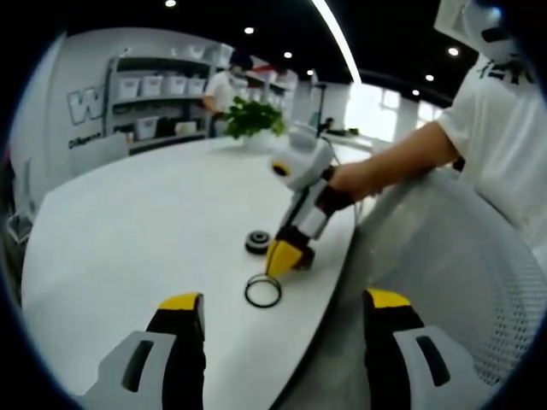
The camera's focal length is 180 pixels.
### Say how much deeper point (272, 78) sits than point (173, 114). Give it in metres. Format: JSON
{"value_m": 0.87}

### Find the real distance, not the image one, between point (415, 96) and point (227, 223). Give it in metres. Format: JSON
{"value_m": 5.62}

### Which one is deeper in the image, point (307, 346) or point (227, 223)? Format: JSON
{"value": "point (227, 223)"}

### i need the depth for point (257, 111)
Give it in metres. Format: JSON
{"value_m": 0.80}

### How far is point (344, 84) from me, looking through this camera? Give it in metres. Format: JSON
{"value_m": 4.04}

